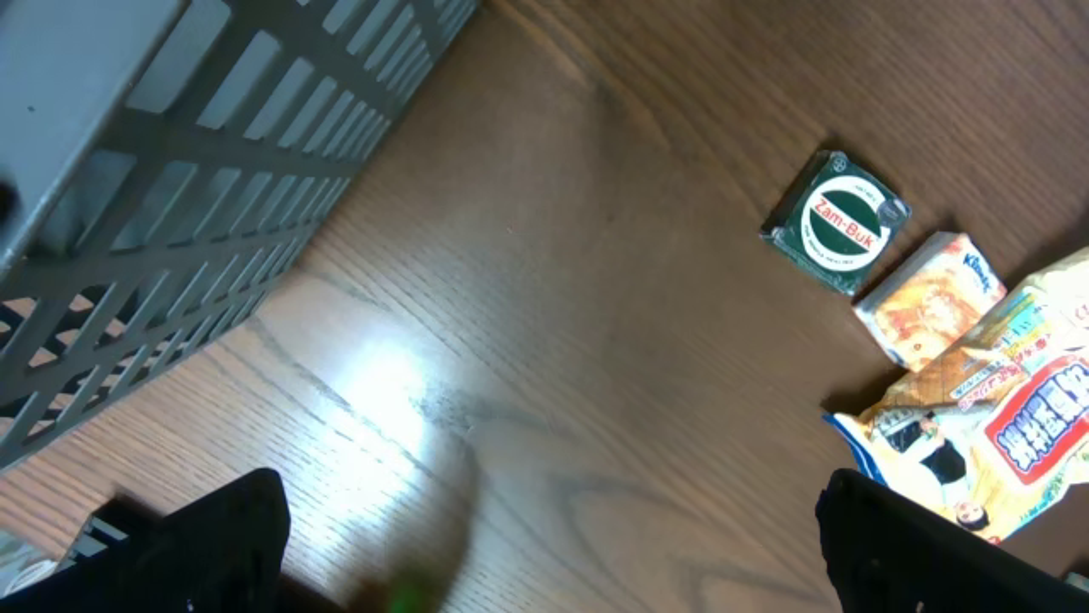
| width of the dark green box in scene (m) | 0.07 |
| depth of the dark green box (m) | 0.33 |
